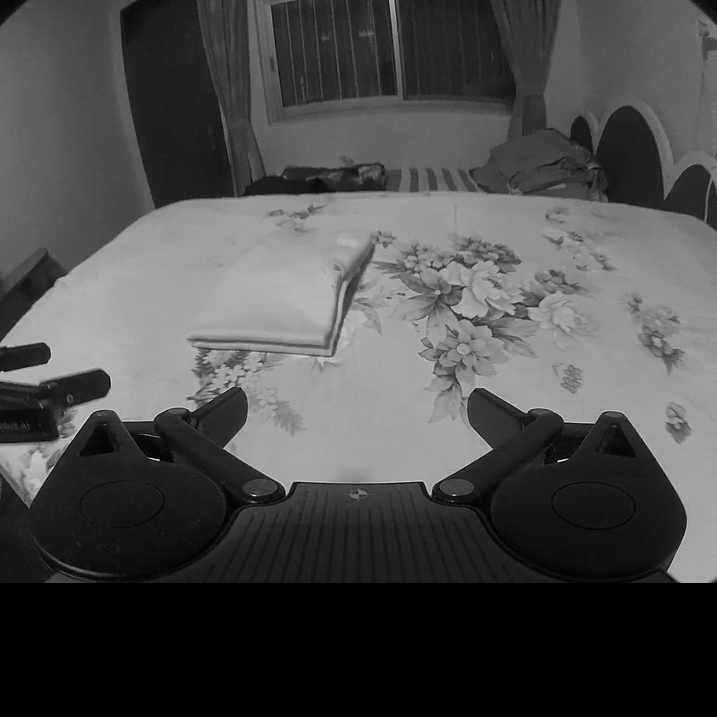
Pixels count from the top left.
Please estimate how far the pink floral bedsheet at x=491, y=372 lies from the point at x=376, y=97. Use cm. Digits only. 201.0
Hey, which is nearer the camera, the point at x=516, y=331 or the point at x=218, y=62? point at x=516, y=331
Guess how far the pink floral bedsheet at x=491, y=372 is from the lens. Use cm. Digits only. 29.5
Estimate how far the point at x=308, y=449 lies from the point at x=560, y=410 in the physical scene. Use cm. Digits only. 22.1
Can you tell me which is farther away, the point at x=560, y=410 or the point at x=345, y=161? point at x=345, y=161
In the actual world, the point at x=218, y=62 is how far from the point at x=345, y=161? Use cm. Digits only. 109.5
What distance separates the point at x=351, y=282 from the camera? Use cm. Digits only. 44.1
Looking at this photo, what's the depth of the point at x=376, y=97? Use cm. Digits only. 176.3
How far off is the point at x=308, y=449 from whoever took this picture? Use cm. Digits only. 24.6
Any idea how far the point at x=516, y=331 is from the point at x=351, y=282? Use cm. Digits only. 21.9
